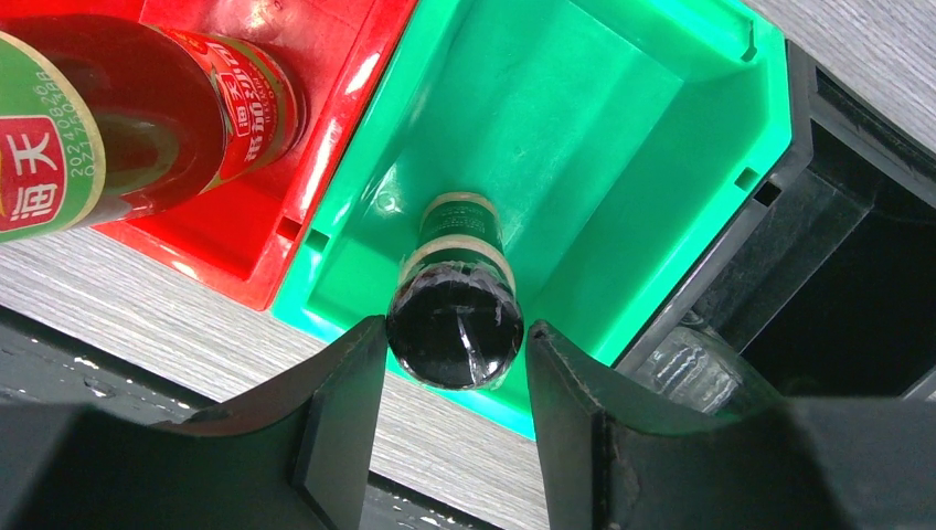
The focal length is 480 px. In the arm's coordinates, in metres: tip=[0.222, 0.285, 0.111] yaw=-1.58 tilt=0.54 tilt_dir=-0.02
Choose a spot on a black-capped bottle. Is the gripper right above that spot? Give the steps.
Black-capped bottle: pixel (456, 317)
Spot straight below the gripper: (452, 328)
Error right in the picture ≈ 0.001 m
Error up in the picture ≈ 0.011 m
Picture right, in the arm's axes = (cos(yaw), sin(yaw)) = (cos(-1.58), sin(-1.58)) = (-0.009, -1.000)
Picture up, in the arm's axes = (-sin(yaw), cos(yaw)) = (1.000, -0.009)
Move = error right × picture right + error up × picture up = 0.001 × (-0.009, -1.000) + 0.011 × (1.000, -0.009) = (0.011, -0.001) m
Target = tip + move = (0.222, 0.285) + (0.011, -0.001) = (0.233, 0.284) m
Length of the move = √(0.011² + (-0.001)²) = 0.011 m
Lined up (within 0.02 m)? 0.011 < 0.02, so yes
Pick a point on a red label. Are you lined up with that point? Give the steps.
Red label: pixel (30, 142)
Spot straight below the gripper: (452, 328)
Error right in the picture ≈ -0.075 m
Error up in the picture ≈ 0.060 m
Picture right, in the arm's axes = (cos(yaw), sin(yaw)) = (cos(-1.58), sin(-1.58)) = (-0.009, -1.000)
Picture up, in the arm's axes = (-sin(yaw), cos(yaw)) = (1.000, -0.009)
Move = error right × picture right + error up × picture up = -0.075 × (-0.009, -1.000) + 0.060 × (1.000, -0.009) = (0.061, 0.074) m
Target = tip + move = (0.222, 0.285) + (0.061, 0.074) = (0.283, 0.359) m
Length of the move = √(0.061² + 0.074²) = 0.096 m
Lined up (within 0.02 m)? 0.096 ≥ 0.02, so no
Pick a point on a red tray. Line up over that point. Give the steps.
Red tray: pixel (225, 237)
Spot straight below the gripper: (452, 328)
Error right in the picture ≈ -0.085 m
Error up in the picture ≈ 0.019 m
Picture right, in the arm's axes = (cos(yaw), sin(yaw)) = (cos(-1.58), sin(-1.58)) = (-0.009, -1.000)
Picture up, in the arm's axes = (-sin(yaw), cos(yaw)) = (1.000, -0.009)
Move = error right × picture right + error up × picture up = -0.085 × (-0.009, -1.000) + 0.019 × (1.000, -0.009) = (0.020, 0.085) m
Target = tip + move = (0.222, 0.285) + (0.020, 0.085) = (0.242, 0.370) m
Length of the move = √(0.020² + 0.085²) = 0.087 m
Already lined up (within 0.02 m)? 0.087 ≥ 0.02, so no
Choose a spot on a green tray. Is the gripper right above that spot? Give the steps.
Green tray: pixel (589, 109)
Spot straight below the gripper: (452, 328)
Error right in the picture ≈ 0.062 m
Error up in the picture ≈ 0.064 m
Picture right, in the arm's axes = (cos(yaw), sin(yaw)) = (cos(-1.58), sin(-1.58)) = (-0.009, -1.000)
Picture up, in the arm's axes = (-sin(yaw), cos(yaw)) = (1.000, -0.009)
Move = error right × picture right + error up × picture up = 0.062 × (-0.009, -1.000) + 0.064 × (1.000, -0.009) = (0.063, -0.063) m
Target = tip + move = (0.222, 0.285) + (0.063, -0.063) = (0.285, 0.222) m
Length of the move = √(0.063² + (-0.063)²) = 0.089 m
Lined up (within 0.02 m)? 0.089 ≥ 0.02, so no
